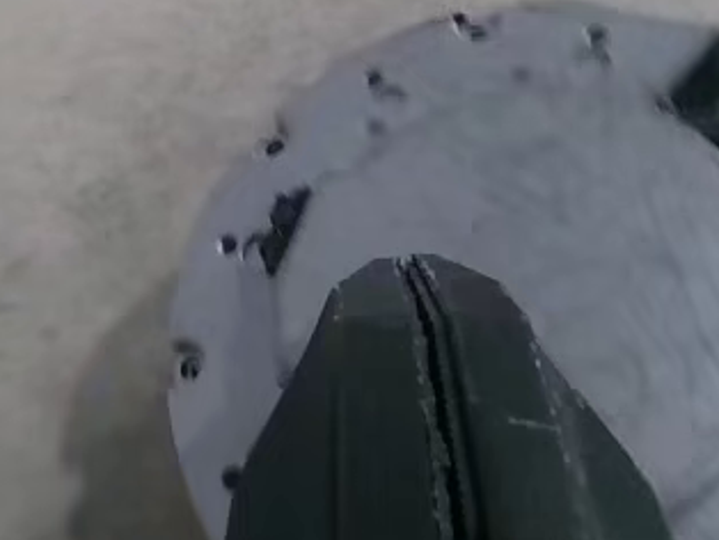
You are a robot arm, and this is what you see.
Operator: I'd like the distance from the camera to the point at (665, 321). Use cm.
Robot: 10.5 cm from the camera.
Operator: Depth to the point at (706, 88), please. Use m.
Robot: Somewhere near 0.127 m.
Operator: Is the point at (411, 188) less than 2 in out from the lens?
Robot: No.
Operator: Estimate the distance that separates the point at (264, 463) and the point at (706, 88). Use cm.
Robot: 8.9 cm or so.
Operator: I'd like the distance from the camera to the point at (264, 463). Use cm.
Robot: Somewhere near 7.1 cm.
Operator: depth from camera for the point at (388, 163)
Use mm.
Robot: I'd estimate 118 mm.
